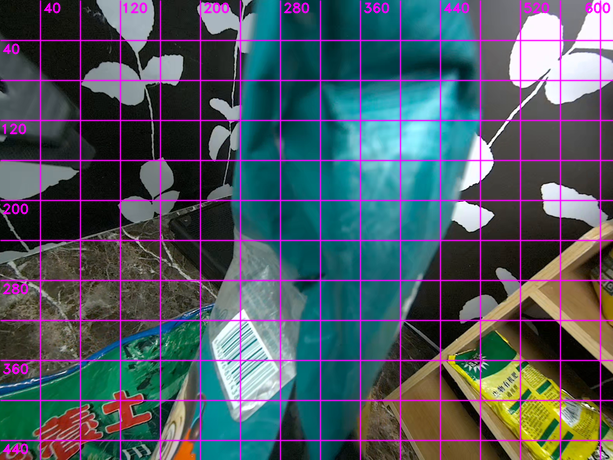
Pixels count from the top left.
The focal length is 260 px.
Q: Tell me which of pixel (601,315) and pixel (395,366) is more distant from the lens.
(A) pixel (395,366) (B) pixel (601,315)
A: (A)
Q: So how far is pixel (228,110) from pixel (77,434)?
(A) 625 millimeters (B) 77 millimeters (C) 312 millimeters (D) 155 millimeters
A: (A)
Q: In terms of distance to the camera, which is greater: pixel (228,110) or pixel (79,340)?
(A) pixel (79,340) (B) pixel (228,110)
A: (B)
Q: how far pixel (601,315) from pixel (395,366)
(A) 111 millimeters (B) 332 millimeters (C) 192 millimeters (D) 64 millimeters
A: (B)
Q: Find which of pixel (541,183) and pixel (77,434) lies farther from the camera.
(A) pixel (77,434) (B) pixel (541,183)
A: (B)
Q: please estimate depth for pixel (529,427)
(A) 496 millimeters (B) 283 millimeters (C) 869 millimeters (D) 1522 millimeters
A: (B)
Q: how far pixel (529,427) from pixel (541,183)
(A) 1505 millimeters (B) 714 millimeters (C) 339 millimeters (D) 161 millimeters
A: (C)
